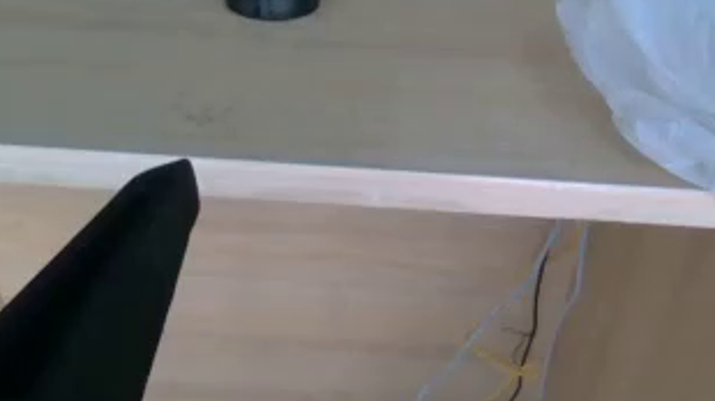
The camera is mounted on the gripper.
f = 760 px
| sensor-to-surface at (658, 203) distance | 275 mm |
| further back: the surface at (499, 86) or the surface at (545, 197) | the surface at (499, 86) |
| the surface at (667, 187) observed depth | 275 mm |
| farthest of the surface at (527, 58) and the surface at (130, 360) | the surface at (527, 58) |
